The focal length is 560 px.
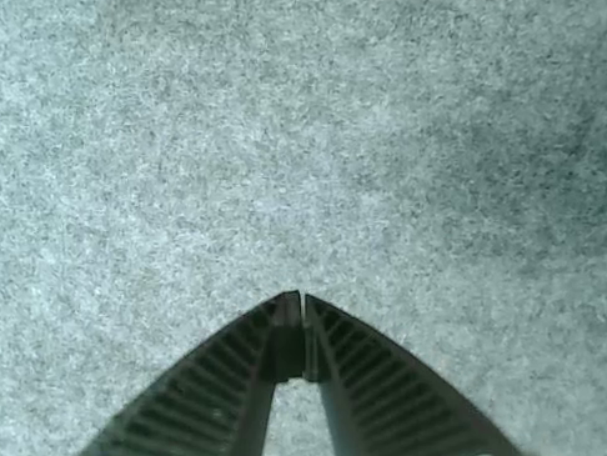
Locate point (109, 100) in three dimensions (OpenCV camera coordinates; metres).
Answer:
(-0.074, -0.049, 0.219)

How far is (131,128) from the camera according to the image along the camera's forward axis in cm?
21.8

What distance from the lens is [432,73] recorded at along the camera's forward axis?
18.9cm

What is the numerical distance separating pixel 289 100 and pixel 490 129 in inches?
2.80

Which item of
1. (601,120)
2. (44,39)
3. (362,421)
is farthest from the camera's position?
(44,39)

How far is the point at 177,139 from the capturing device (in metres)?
0.214

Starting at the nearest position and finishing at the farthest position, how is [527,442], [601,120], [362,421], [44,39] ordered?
[362,421]
[601,120]
[527,442]
[44,39]

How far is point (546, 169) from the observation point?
0.184 m

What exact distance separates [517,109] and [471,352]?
86 millimetres

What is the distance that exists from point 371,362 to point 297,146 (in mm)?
113

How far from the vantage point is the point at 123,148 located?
22.0 cm

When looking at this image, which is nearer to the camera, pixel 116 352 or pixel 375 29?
pixel 375 29

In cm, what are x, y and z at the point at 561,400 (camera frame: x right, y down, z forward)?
(9.0, 6.0, 19.4)

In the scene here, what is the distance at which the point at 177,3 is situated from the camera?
20.7 cm

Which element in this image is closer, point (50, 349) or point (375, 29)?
point (375, 29)

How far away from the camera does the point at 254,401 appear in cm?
10.1

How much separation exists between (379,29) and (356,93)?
0.074 feet

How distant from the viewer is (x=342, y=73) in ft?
0.643

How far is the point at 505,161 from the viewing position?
0.613 ft

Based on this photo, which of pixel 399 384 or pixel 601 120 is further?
pixel 601 120

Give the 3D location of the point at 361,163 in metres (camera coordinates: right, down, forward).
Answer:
(0.021, -0.023, 0.199)

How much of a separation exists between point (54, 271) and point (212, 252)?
0.225ft

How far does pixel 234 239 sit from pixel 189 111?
0.050 m
